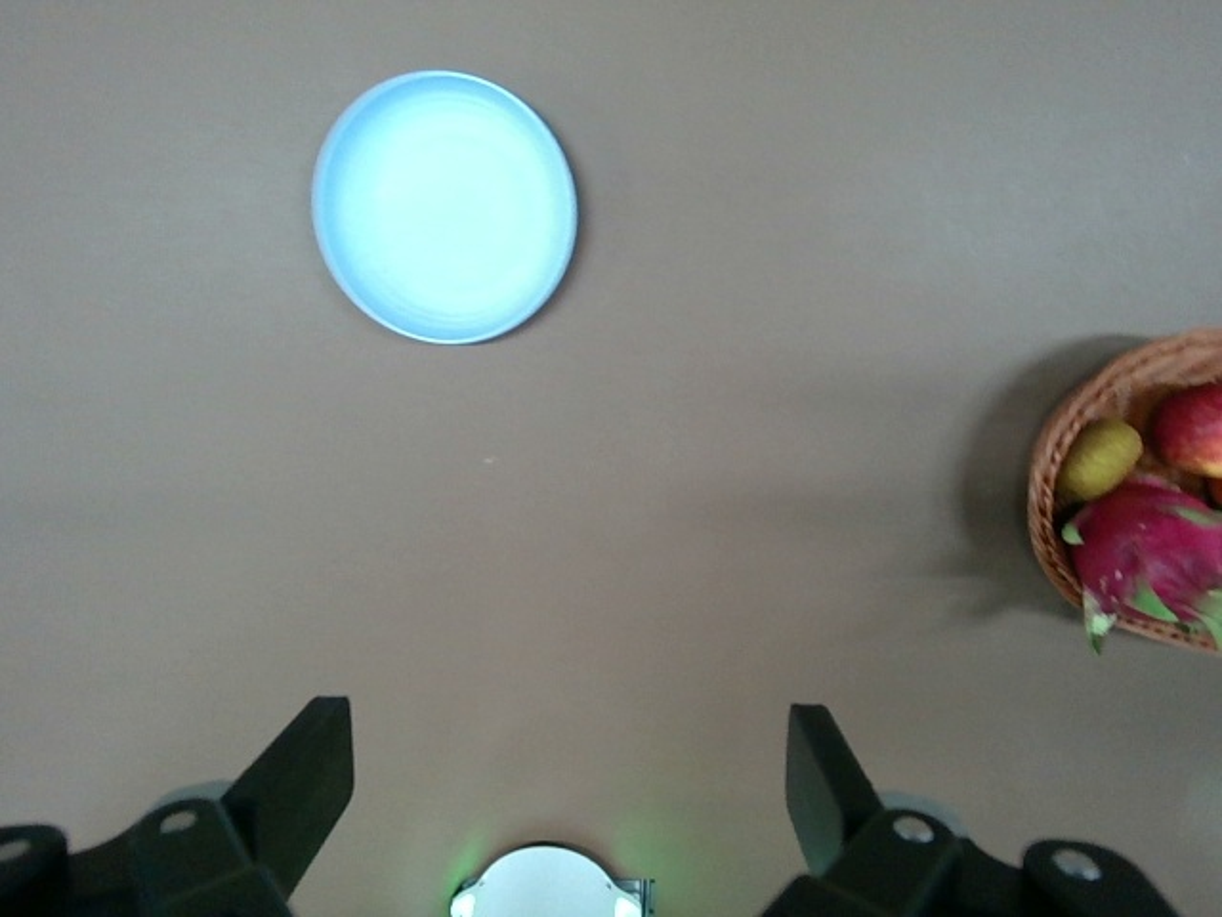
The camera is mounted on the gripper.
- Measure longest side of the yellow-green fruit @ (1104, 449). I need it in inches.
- around 2.7 inches
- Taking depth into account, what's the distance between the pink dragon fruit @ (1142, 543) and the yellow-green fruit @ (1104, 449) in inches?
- around 3.0 inches
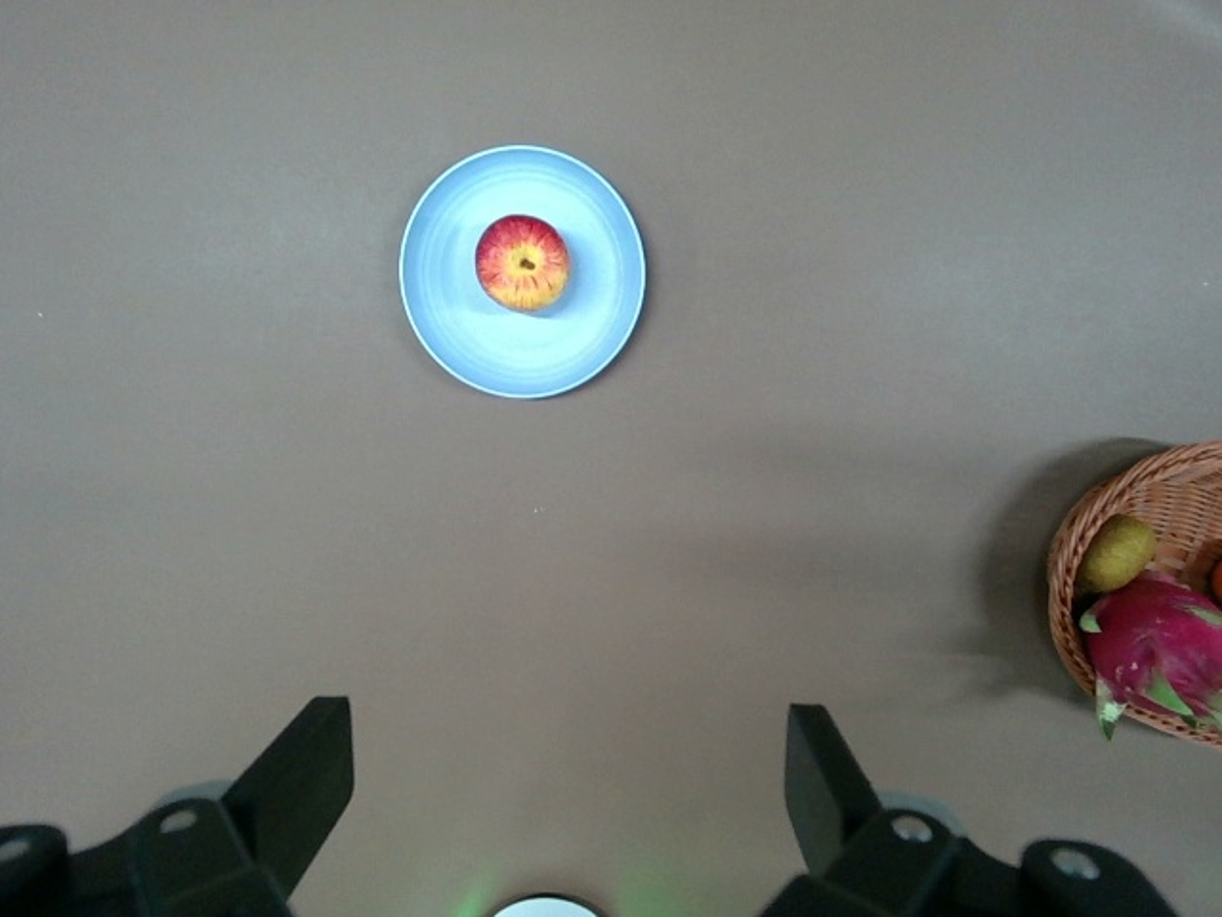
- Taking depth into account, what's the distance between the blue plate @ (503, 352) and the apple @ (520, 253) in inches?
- around 3.9 inches
